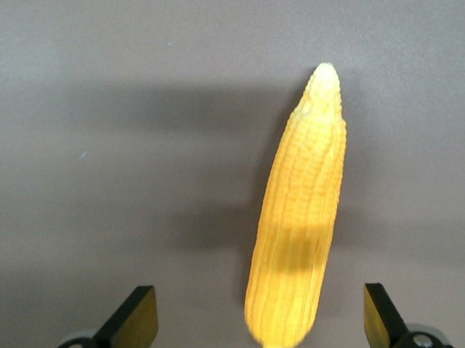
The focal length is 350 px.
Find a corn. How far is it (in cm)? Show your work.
Pixel: (301, 197)
Edge pixels: (261, 213), (333, 227)
Span in pixels = √((333 - 261)² + (227 - 213)²) = 73 px
Real span ≈ 4.5 cm
Depth = focal length × real span / span in pixels = 350 × 4.5 / 73 = 21.6 cm
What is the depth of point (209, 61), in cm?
23.2
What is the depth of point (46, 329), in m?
0.278
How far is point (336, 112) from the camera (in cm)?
20.9
